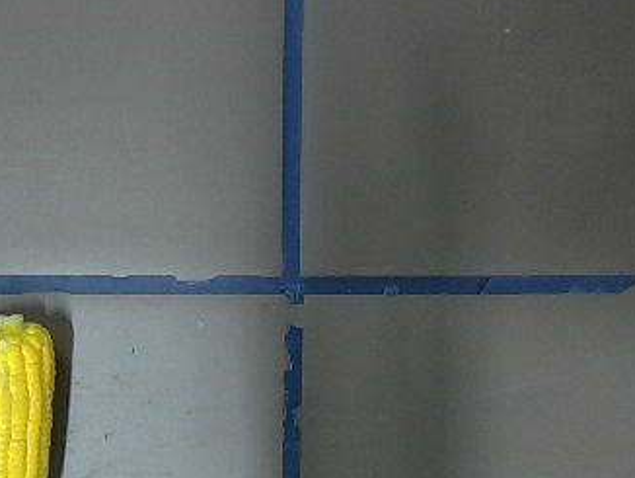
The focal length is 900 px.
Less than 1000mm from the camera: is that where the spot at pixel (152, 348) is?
yes
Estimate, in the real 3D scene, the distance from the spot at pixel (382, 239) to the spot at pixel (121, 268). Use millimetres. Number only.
139
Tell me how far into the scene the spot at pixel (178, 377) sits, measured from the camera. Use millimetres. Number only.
480
